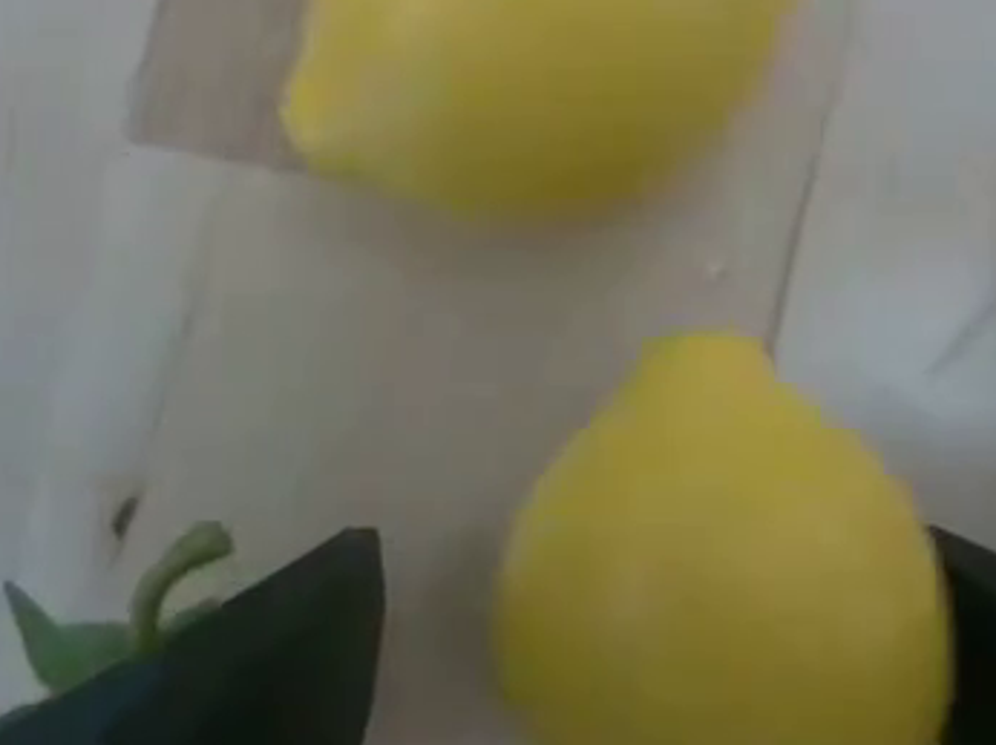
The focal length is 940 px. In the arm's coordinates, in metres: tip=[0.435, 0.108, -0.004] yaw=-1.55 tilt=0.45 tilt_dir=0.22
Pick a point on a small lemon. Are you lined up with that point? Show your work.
Small lemon: pixel (721, 608)
Spot straight below the gripper: (637, 559)
Error right in the picture ≈ 0.007 m
Error up in the picture ≈ -0.001 m
Picture right, in the arm's axes = (cos(yaw), sin(yaw)) = (cos(-1.55), sin(-1.55)) = (0.021, -1.000)
Picture up, in the arm's axes = (-sin(yaw), cos(yaw)) = (1.000, 0.021)
Move = error right * picture right + error up * picture up = 0.007 * (0.021, -1.000) + (-0.001) * (1.000, 0.021) = (-0.001, -0.007) m
Goal = tip + move = (0.435, 0.108) + (-0.001, -0.007) = (0.434, 0.101) m
Distance to move = sqrt((-0.001)^2 + (-0.007)^2) = 0.007 m
Lined up (within 0.02 m)? 0.007 < 0.02, so yes
